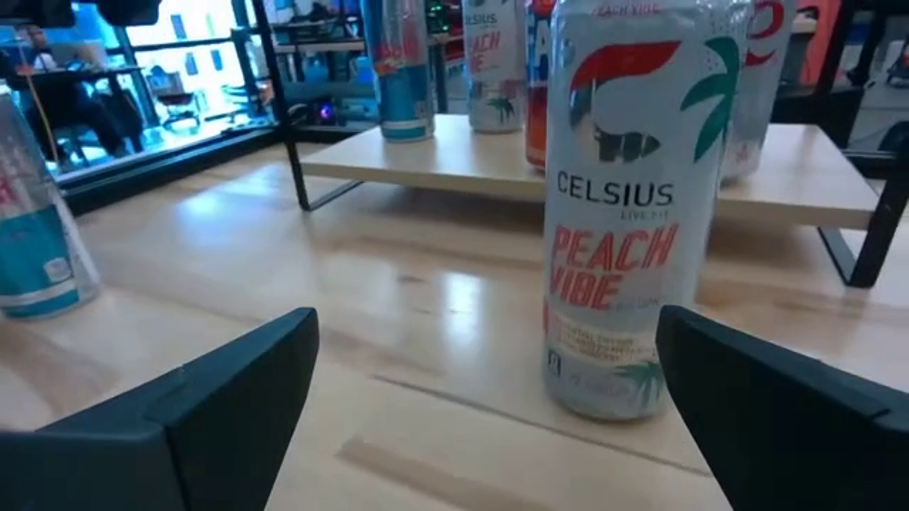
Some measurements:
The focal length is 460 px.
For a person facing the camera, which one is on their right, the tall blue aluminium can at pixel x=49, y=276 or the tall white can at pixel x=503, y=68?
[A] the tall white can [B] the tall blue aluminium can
[B] the tall blue aluminium can
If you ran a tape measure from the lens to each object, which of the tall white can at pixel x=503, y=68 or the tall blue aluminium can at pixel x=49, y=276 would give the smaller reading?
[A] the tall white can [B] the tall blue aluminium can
[B] the tall blue aluminium can
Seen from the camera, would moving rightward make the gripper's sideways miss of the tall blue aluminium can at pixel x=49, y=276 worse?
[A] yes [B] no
[A] yes
